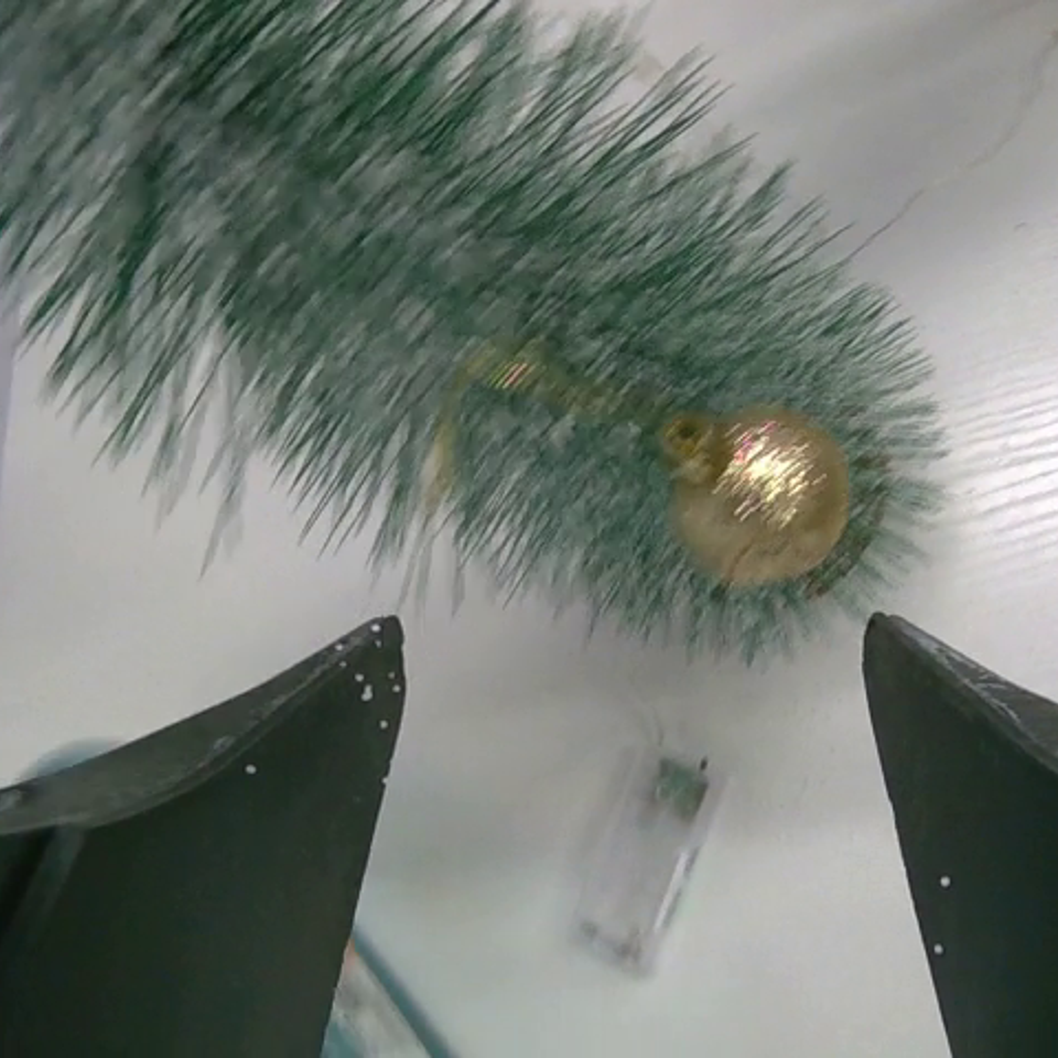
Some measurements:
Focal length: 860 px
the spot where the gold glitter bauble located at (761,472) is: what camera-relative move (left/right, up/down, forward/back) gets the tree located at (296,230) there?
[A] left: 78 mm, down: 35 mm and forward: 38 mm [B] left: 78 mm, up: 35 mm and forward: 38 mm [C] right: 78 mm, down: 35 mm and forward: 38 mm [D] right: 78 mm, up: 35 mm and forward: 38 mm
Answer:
C
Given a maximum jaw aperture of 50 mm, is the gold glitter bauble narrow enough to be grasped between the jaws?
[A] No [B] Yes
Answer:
B
